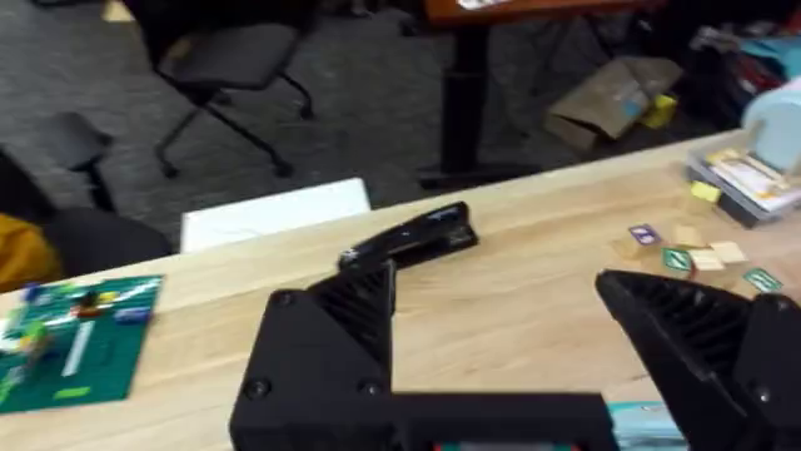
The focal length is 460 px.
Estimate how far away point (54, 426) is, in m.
0.470
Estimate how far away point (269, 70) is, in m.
1.638
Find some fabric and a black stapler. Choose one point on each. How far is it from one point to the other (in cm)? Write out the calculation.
Fabric: at (29, 261), depth: about 95.5 cm
Black stapler: at (438, 233), depth: about 56.1 cm
Difference across the image: about 82.4 cm
Depth difference = 95.5 - 56.1 = 39.4 cm
Total distance = sqrt(difference across the image^2 + depth difference^2) = sqrt(82.4^2 + 39.4^2) = 91.3 cm
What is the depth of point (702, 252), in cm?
52.6
